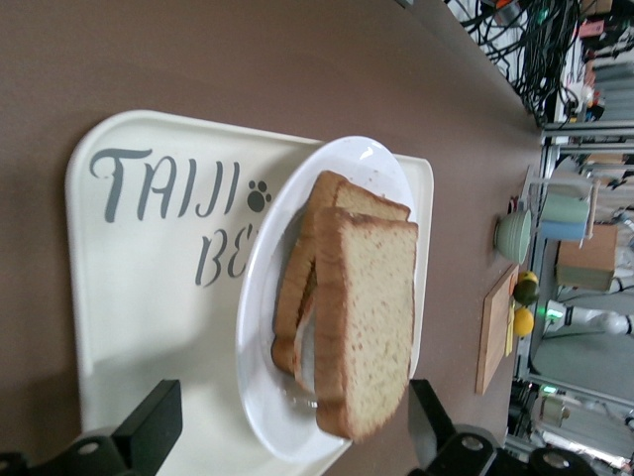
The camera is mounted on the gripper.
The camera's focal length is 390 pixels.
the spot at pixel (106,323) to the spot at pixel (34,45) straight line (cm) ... 11.4
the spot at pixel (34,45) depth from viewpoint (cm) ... 14.1
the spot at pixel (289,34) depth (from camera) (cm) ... 25.0
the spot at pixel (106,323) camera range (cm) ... 17.2
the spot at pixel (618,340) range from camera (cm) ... 224.2
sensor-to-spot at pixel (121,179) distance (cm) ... 17.0
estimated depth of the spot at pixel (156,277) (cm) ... 18.9
